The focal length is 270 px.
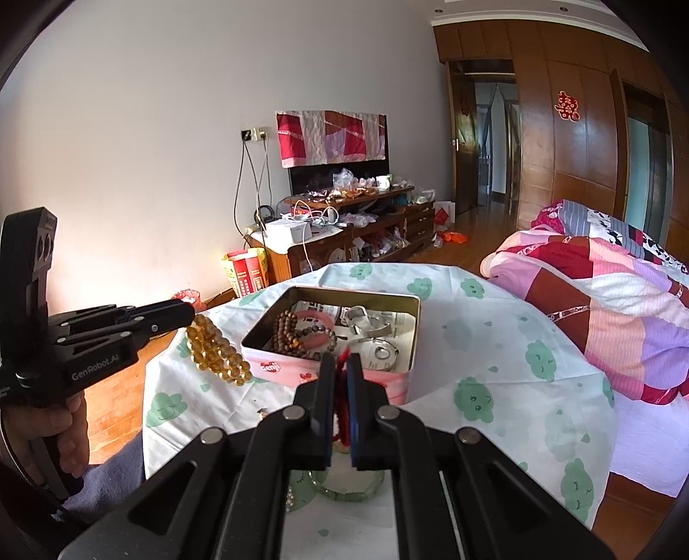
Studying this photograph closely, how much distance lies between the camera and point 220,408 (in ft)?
0.833

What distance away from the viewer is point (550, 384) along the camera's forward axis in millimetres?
220

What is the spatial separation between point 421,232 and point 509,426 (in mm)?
1986

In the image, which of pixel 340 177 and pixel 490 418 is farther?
pixel 340 177

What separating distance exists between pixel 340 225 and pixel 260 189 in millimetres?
559

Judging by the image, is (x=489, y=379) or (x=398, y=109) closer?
(x=489, y=379)

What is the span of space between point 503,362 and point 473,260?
6.128 feet

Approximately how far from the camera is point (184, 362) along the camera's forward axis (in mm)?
297

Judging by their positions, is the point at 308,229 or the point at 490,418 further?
the point at 308,229

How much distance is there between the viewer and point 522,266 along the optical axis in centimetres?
54.0

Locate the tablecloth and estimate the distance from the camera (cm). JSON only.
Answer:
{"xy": [495, 344], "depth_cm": 30.0}

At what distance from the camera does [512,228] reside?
2664 millimetres

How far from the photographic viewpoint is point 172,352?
0.308 metres

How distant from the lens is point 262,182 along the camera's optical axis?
1.479 m

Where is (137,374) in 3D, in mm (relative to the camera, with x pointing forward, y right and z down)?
(1058, -1052, 426)

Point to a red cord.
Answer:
(342, 400)

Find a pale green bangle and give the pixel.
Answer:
(354, 496)

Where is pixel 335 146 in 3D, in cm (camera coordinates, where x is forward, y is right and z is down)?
(151.5, -0.4, -94.9)

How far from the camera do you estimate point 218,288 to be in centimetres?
155.8

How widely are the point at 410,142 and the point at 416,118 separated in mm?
302
